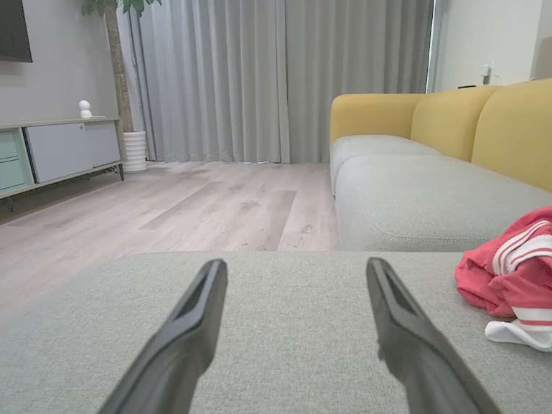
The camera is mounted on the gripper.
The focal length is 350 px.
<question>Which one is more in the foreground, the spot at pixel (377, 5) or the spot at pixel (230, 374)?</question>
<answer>spot at pixel (230, 374)</answer>
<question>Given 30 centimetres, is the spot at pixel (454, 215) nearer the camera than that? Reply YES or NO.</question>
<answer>NO</answer>
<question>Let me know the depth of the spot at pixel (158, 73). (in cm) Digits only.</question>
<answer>380.3</answer>
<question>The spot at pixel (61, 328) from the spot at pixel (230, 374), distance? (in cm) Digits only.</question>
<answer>19.2</answer>
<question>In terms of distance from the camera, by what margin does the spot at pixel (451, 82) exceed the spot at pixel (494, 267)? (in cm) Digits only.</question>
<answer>251.7</answer>
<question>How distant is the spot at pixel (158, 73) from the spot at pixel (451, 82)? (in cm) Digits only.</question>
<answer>281.2</answer>
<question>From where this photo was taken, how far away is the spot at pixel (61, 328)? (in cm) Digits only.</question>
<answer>33.4</answer>
